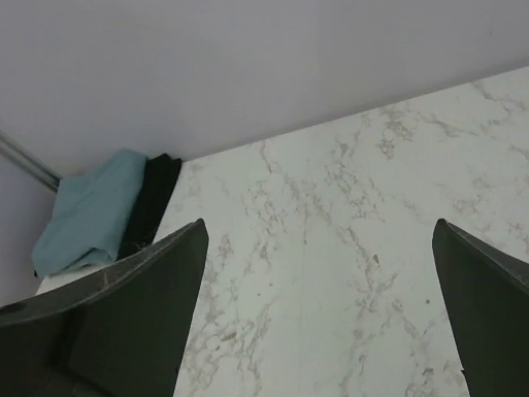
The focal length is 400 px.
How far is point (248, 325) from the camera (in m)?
0.58
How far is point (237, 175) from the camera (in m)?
0.79
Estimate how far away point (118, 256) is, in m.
0.75
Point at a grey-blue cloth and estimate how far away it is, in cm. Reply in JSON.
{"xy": [94, 202], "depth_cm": 80.0}
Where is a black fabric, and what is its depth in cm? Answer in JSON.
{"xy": [163, 170], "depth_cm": 85.7}
